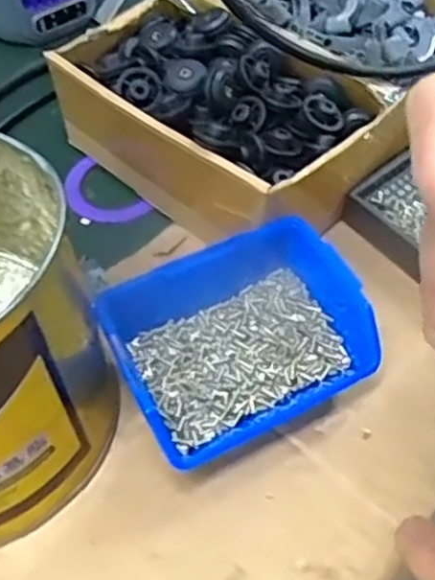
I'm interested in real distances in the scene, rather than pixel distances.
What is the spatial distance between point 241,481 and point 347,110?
0.645ft

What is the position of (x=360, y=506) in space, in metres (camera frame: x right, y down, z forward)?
(0.062, 0.093, 0.329)

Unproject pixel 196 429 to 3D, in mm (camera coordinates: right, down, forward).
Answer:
(-8, 59, 331)

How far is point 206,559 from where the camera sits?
31.7 centimetres

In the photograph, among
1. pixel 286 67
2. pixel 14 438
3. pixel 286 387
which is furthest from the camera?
pixel 286 67

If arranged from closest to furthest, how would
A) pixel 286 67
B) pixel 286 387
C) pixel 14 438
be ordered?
pixel 14 438 < pixel 286 387 < pixel 286 67

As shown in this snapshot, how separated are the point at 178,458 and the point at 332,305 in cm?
10.3

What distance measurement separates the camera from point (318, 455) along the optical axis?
0.341 meters

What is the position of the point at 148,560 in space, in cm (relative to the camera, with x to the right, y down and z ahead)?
(-2.7, 10.8, 31.8)

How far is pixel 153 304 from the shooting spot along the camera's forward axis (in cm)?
37.5

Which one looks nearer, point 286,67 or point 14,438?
point 14,438

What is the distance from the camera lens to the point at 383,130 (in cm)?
40.0

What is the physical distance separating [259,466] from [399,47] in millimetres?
241

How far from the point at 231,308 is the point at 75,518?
116 millimetres

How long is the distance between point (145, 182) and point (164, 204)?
0.65 inches

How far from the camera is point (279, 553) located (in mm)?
318

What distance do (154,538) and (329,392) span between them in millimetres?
95

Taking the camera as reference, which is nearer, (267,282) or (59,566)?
(59,566)

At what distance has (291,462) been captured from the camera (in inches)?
13.39

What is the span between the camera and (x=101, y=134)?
0.422 meters

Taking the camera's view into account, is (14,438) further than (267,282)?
No

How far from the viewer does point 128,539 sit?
323 mm

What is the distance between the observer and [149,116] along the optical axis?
37.3cm
